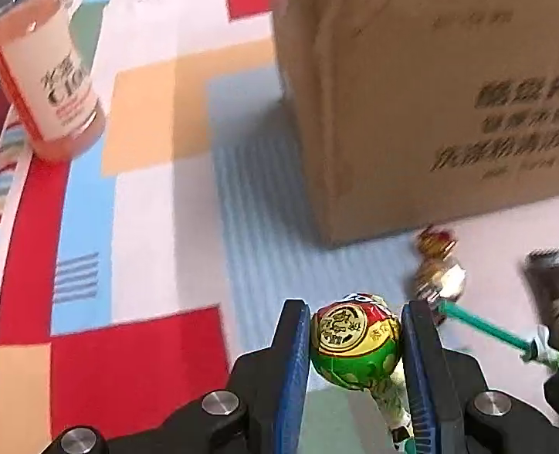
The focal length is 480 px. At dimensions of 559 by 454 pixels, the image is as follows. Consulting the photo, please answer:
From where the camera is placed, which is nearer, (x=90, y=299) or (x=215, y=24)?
(x=90, y=299)

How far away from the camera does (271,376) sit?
95mm

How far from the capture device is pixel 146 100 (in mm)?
354

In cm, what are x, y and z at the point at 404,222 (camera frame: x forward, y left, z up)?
(24.0, -6.4, 0.2)

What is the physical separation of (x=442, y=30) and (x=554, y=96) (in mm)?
74

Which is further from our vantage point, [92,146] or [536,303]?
[92,146]

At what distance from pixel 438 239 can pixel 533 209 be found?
0.237ft

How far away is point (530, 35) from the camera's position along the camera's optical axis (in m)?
0.154

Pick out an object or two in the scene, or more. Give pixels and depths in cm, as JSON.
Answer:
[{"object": "cardboard box", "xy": [484, 55], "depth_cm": 16.1}, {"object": "patterned table", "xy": [160, 101], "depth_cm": 35.0}, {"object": "red-and-green lollipop", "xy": [354, 345], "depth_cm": 11.4}, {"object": "drink bottle", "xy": [33, 39], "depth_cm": 25.4}]

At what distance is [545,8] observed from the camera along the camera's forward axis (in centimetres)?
14.5

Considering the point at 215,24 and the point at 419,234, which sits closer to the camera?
the point at 419,234

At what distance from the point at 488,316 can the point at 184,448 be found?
0.609 ft

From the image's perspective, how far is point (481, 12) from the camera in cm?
14.5

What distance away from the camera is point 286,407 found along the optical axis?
0.087 m

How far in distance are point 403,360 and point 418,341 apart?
0.040ft

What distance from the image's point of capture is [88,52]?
414mm

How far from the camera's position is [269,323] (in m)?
0.230

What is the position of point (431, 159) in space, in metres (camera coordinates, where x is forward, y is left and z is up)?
(0.204, -0.068, 0.030)
